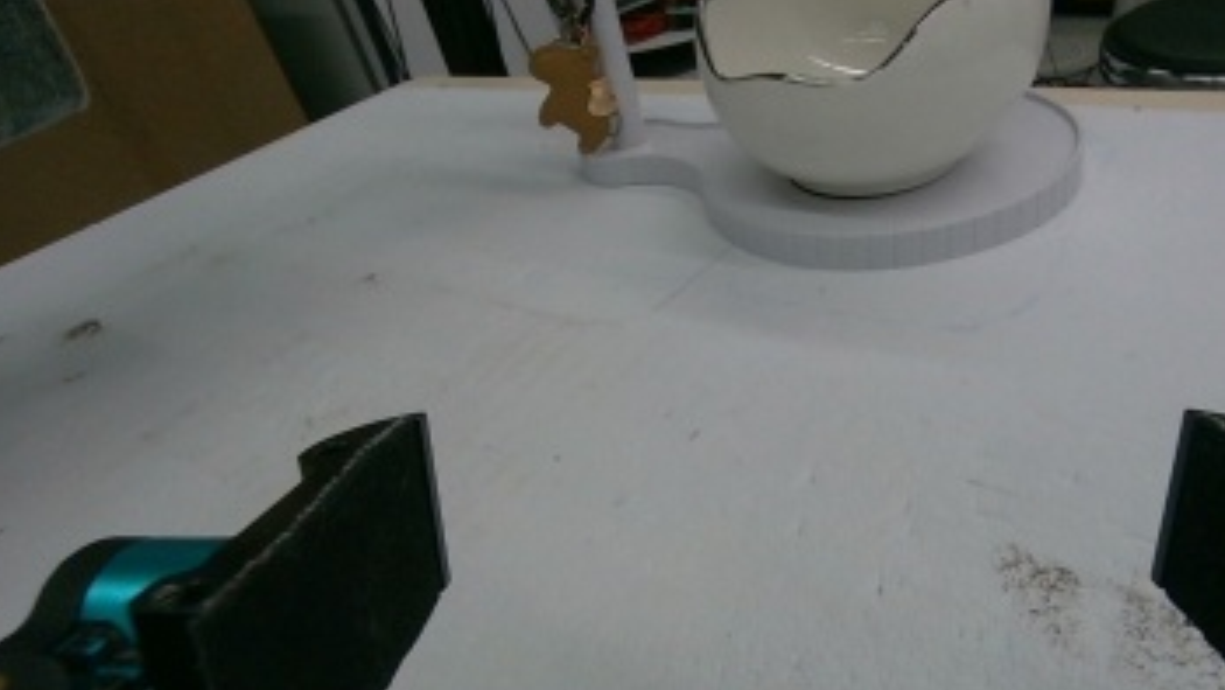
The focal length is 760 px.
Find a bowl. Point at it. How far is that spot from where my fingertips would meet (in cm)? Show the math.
Where the fingertips would meet: at (777, 456), depth ≈ 11.2 cm
Bowl: at (862, 85), depth ≈ 25.8 cm
Ahead = object depth − fingertip depth = 25.8 − 11.2 = 14.6 cm
Right of the fingertips ≈ 4.1 cm
Down from the fingertips ≈ -11.7 cm
Straight-line distance = √(ahead² + right² + down²) = √(14.6² + 4.1² + (-11.7)²) = 19.2 cm
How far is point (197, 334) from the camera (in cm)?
35.9
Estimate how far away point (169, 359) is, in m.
0.343
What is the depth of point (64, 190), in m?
1.523
